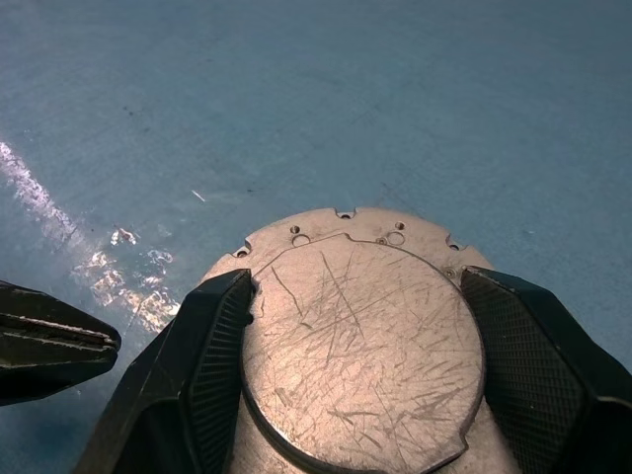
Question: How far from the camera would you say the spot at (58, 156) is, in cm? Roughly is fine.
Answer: The spot at (58, 156) sits about 20 cm away.

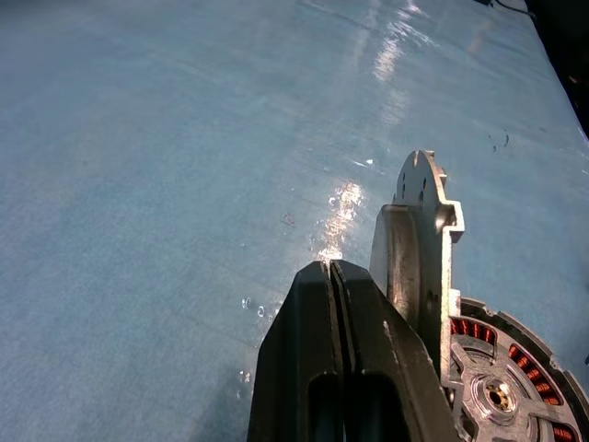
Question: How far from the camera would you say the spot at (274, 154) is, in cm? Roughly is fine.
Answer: The spot at (274, 154) sits about 26 cm away.

